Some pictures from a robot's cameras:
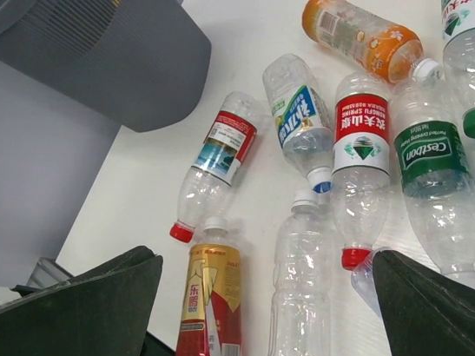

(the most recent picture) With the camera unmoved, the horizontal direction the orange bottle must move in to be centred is left.
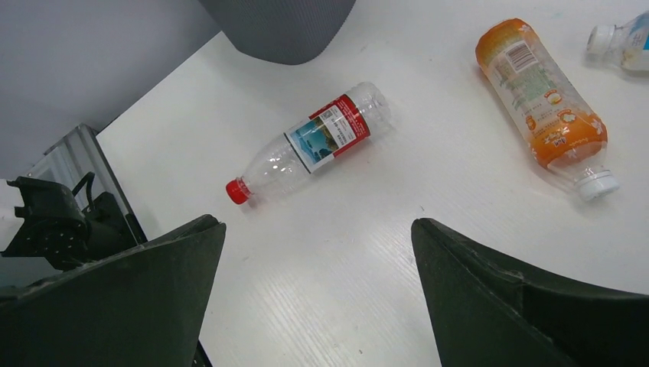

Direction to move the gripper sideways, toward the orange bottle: right.
